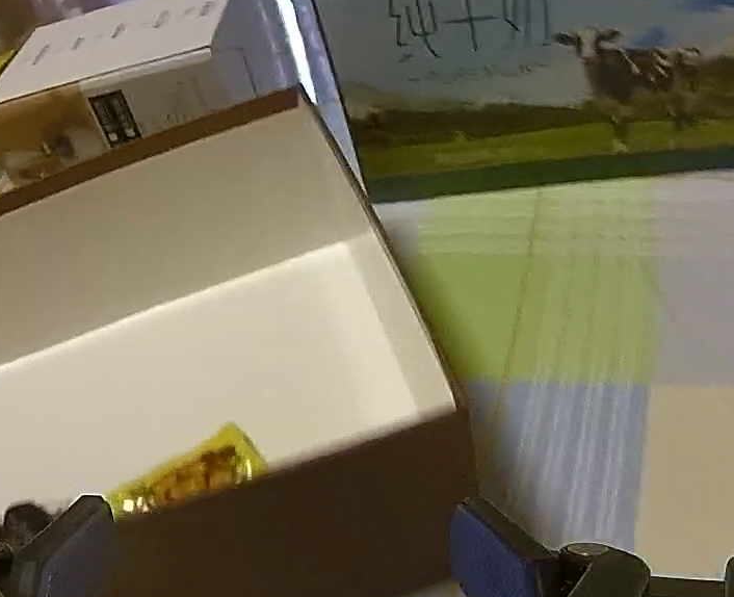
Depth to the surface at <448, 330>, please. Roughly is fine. Roughly 17in.
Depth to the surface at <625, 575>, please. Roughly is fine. Roughly 4in.
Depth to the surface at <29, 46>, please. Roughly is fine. Roughly 22in.
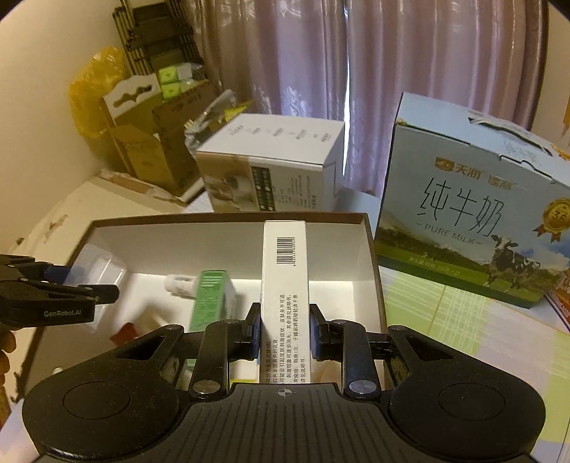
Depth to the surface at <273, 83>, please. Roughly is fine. Roughly 50in.
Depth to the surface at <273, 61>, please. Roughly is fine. Roughly 46in.
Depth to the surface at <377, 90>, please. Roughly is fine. Roughly 40in.
